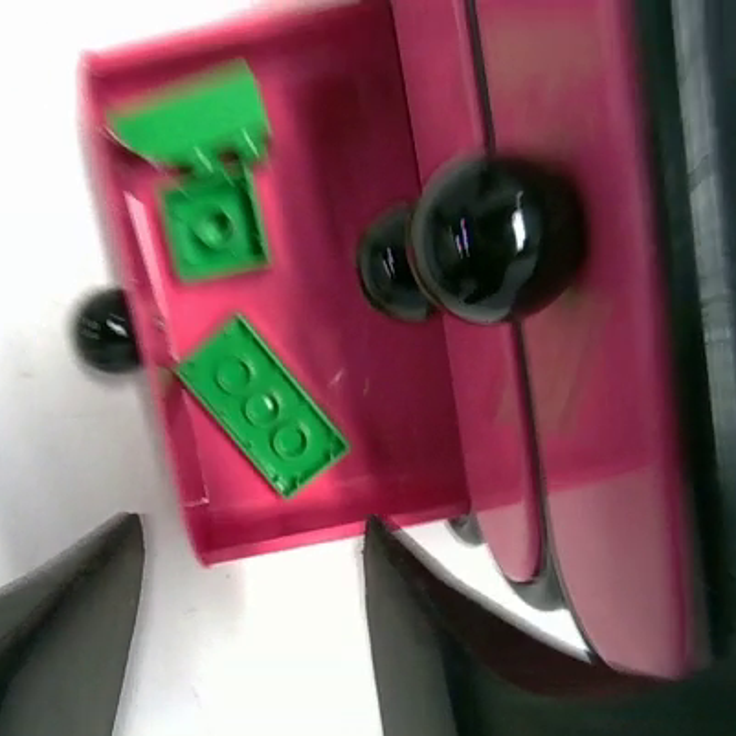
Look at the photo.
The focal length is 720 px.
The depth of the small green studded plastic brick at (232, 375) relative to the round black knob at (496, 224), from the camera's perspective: farther.
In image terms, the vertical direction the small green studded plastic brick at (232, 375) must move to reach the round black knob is up.
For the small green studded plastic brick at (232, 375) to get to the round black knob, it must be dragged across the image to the right.
